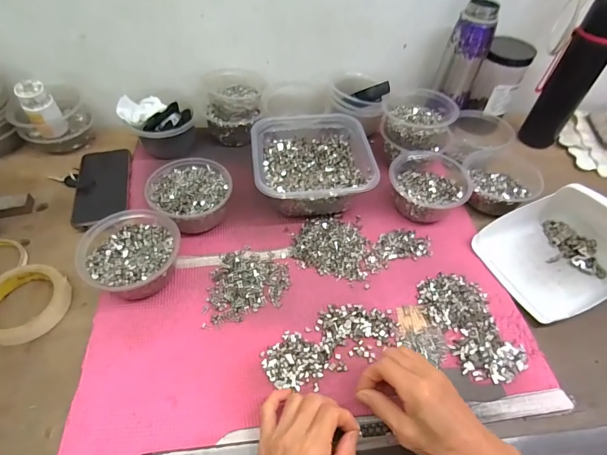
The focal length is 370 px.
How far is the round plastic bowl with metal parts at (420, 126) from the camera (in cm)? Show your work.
Edge pixels: (381, 119), (457, 118)
True size ≈ 12.4 cm
Size in pixels = √((457 − 381)² + (119 − 118)²) = 76 px
Distance from the camera = focal length × true size / size in pixels = 370 × 12.4 / 76 = 60.4 cm
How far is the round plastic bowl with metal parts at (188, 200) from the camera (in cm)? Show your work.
Edge pixels: (144, 193), (231, 193)
True size ≈ 12.5 cm
Size in pixels = 231 − 144 = 87 px
Distance from the camera = focal length × true size / size in pixels = 370 × 12.5 / 87 = 53.2 cm
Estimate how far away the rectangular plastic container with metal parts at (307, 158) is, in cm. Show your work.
Edge pixels: (252, 169), (379, 170)
True size ≈ 19.5 cm
Size in pixels = √((379 − 252)² + (170 − 169)²) = 127 px
Distance from the camera = focal length × true size / size in pixels = 370 × 19.5 / 127 = 56.8 cm
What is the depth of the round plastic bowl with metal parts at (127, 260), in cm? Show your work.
Edge pixels: (74, 255), (178, 255)
True size ≈ 13.0 cm
Size in pixels = 178 − 74 = 104 px
Distance from the camera = focal length × true size / size in pixels = 370 × 13.0 / 104 = 46.2 cm
